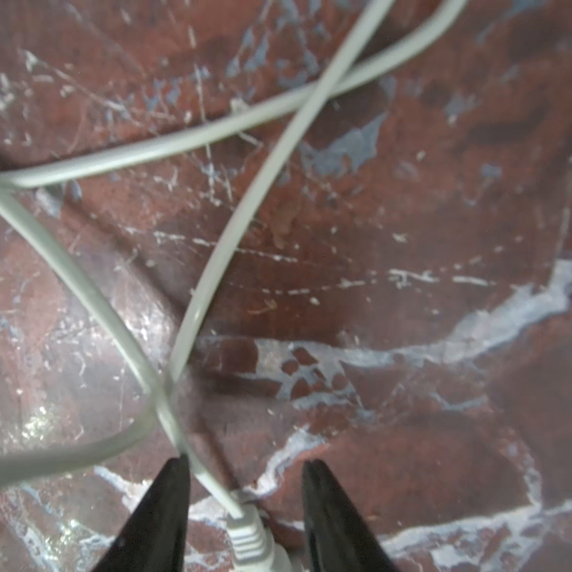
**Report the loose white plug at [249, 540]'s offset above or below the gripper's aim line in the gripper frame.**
0.044 m down

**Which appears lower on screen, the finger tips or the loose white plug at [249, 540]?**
the loose white plug at [249, 540]

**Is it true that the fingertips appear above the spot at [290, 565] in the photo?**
yes

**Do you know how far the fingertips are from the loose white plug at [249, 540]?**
roughly 0.044 m

